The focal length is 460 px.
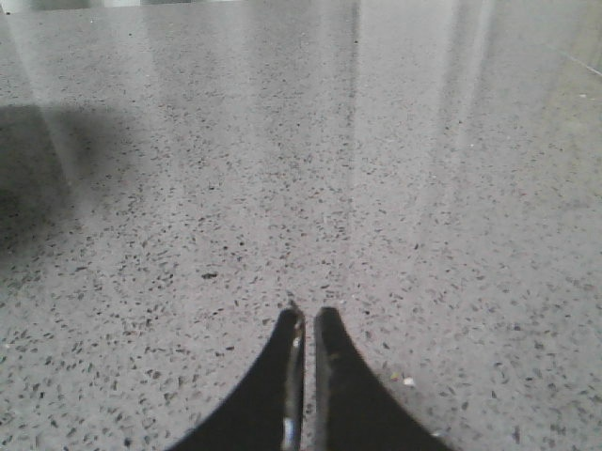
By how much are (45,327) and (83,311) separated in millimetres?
13

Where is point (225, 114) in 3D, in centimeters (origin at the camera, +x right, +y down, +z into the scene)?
(-5.5, -7.1, 32.1)

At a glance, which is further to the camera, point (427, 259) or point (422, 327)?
point (427, 259)

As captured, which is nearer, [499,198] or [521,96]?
[499,198]

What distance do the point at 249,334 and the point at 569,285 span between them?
0.417ft

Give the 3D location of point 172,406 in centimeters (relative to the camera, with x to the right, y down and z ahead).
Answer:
(-4.1, 6.0, 14.5)

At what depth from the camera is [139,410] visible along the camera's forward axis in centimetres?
14.5

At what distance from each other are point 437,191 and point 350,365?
170 mm

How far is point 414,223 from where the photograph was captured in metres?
0.22

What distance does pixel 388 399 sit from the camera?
7.4 cm

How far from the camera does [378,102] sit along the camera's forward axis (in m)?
0.33

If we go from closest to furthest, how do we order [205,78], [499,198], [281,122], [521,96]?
[499,198] < [281,122] < [521,96] < [205,78]

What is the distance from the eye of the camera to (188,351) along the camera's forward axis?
162mm

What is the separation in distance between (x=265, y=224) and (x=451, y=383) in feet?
0.36

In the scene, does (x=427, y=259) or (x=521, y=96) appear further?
(x=521, y=96)

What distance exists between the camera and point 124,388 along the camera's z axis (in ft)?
0.49

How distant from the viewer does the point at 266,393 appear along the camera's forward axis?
7.7 centimetres

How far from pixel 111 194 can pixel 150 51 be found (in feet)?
0.80

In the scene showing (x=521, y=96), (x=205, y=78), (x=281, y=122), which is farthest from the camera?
(x=205, y=78)

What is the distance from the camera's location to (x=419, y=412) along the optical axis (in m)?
0.14

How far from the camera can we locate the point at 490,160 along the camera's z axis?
0.26 m

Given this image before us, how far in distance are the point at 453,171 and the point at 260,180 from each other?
10.7 cm

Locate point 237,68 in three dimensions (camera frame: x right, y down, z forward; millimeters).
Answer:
(-57, -126, 394)
